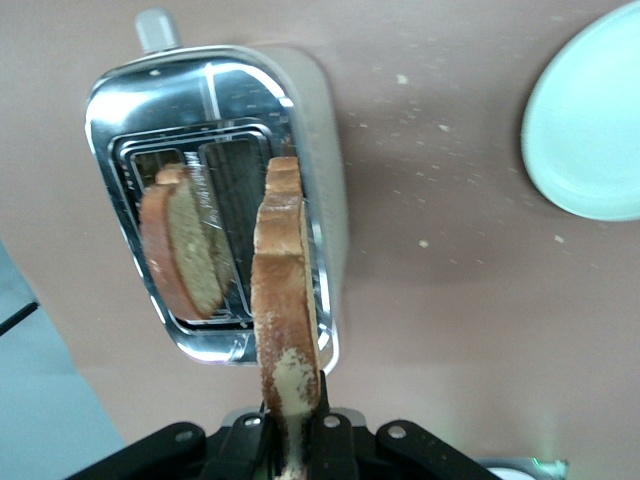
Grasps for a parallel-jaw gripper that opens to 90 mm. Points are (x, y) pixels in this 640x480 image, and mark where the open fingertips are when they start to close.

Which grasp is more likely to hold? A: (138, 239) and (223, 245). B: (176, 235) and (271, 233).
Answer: A

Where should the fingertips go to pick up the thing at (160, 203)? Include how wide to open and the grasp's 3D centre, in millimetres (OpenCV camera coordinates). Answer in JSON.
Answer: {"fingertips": [[140, 250], [230, 253]], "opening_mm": 66, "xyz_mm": [-95, 5, 266]}

